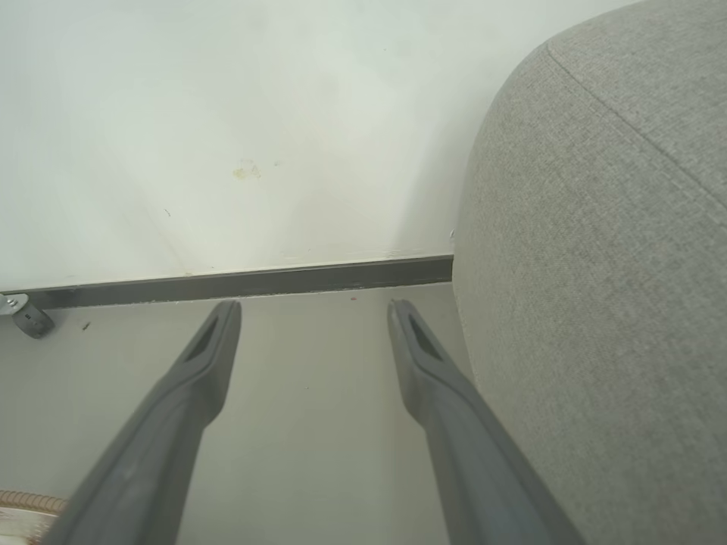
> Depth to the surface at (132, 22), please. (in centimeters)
It's about 32.4 centimeters away.
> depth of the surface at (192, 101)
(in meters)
It's 0.372 meters away.
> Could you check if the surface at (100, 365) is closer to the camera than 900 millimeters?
yes
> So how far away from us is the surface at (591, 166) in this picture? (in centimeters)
Around 16.8 centimeters.
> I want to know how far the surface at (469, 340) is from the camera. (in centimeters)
It's roughly 32.4 centimeters from the lens.
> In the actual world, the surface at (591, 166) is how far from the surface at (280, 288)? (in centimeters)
roughly 44.7 centimeters
